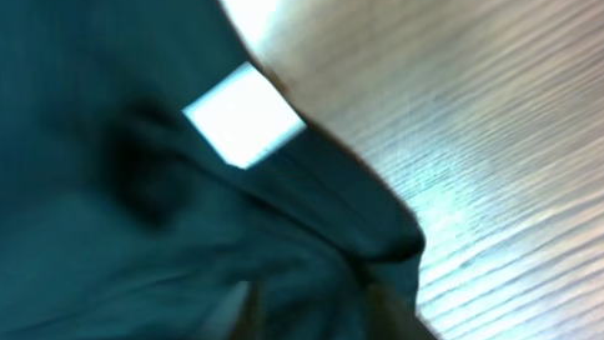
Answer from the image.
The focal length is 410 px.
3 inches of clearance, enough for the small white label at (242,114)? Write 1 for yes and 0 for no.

1

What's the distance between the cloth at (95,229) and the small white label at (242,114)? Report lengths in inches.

3

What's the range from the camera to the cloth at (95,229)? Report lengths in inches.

7

